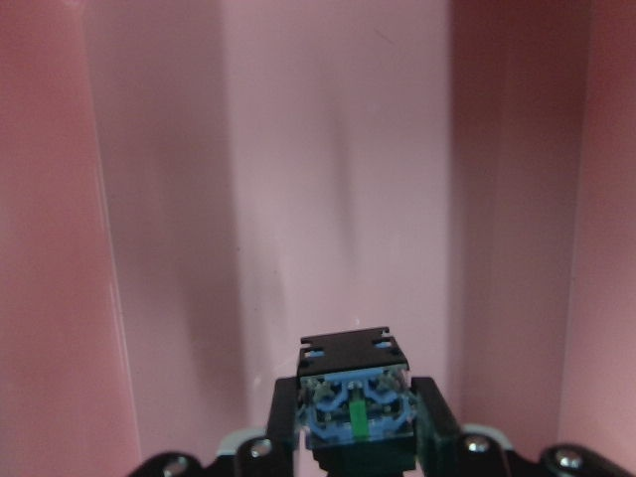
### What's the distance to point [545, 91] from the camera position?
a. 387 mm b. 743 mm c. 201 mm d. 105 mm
c

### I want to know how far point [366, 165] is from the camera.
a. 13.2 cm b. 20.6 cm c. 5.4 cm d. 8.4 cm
b

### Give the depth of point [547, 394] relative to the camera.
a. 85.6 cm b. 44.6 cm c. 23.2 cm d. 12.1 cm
c

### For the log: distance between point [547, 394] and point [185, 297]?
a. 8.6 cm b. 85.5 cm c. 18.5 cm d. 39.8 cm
c

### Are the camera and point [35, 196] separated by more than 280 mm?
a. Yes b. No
b

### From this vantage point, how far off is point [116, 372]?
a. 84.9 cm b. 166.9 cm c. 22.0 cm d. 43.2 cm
c

